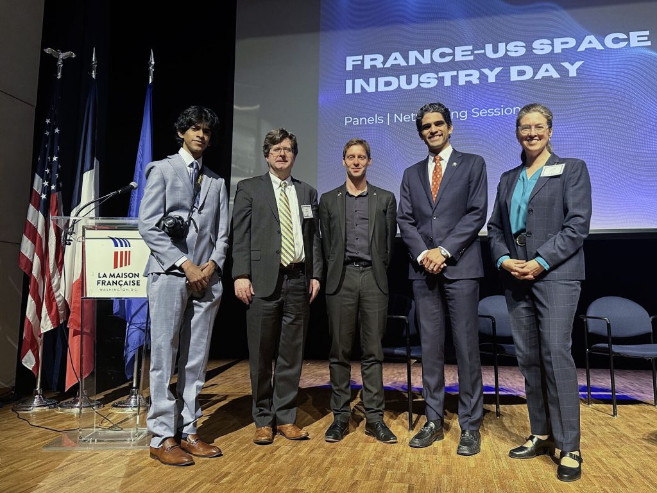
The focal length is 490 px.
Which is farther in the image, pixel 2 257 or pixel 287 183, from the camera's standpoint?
pixel 2 257

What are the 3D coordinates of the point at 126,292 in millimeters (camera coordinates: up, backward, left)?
(-262, -2811, 1154)

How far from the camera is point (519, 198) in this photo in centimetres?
261

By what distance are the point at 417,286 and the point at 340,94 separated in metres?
2.76

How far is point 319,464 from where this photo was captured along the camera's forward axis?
2.41 meters

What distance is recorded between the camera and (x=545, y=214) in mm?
2506

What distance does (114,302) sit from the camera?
2.93 m

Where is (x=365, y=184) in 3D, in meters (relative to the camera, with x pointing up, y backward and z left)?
(0.38, -3.04, -0.23)

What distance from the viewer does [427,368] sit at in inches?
109

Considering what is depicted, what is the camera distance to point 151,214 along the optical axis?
2.51m

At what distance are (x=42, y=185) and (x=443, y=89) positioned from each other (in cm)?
359

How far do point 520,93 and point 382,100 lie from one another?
1.26 metres

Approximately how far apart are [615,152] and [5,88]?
5200 millimetres

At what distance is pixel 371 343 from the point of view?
9.49ft

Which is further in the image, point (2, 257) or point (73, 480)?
point (2, 257)

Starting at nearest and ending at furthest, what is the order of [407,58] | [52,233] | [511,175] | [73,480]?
[73,480]
[511,175]
[52,233]
[407,58]

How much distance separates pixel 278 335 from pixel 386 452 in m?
0.88

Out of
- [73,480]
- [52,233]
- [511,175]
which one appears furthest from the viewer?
[52,233]

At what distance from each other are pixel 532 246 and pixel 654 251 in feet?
11.5

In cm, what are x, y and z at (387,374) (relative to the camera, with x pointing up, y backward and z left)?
(-134, -515, -61)

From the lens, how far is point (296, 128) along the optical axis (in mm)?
5027

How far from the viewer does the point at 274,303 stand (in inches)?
111

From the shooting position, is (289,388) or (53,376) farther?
(53,376)
